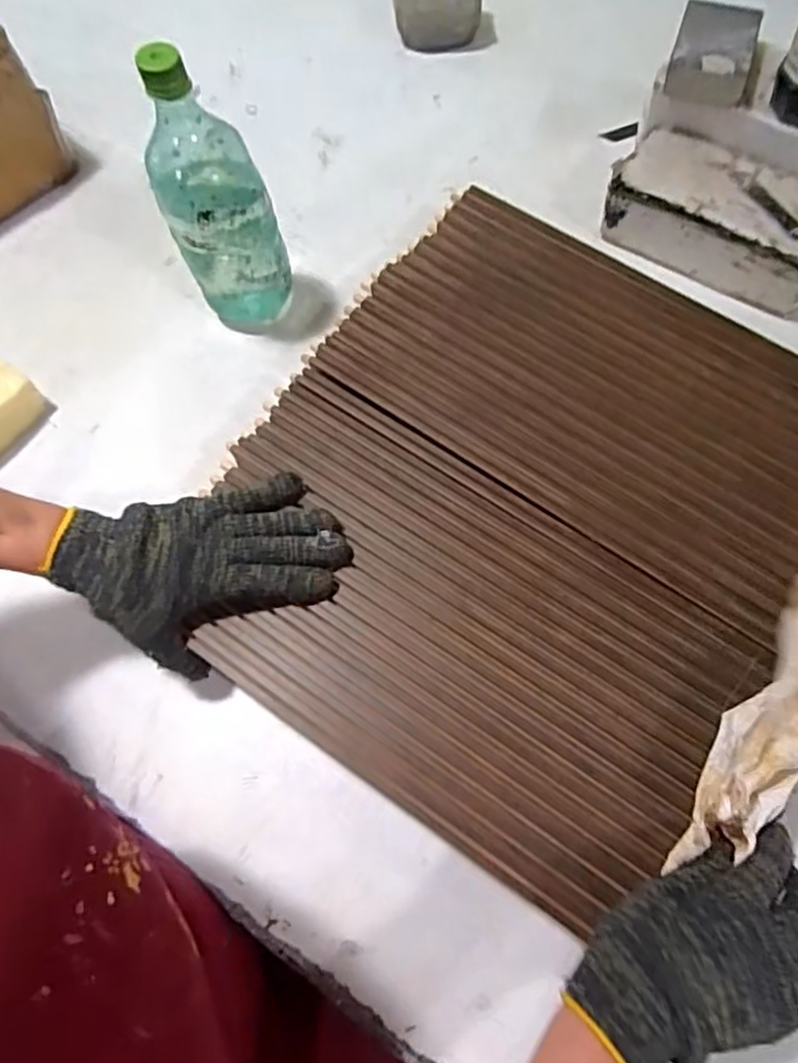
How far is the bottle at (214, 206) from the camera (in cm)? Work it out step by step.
Opposite edges: (139, 46), (276, 322)
Actual span ≈ 25.5 cm
Span in pixels = √((276 − 139)² + (322 − 46)²) = 308 px
Focal length ≈ 640 px
Distance from the camera = focal length × actual span / span in pixels = 640 × 25.5 / 308 = 53.0 cm
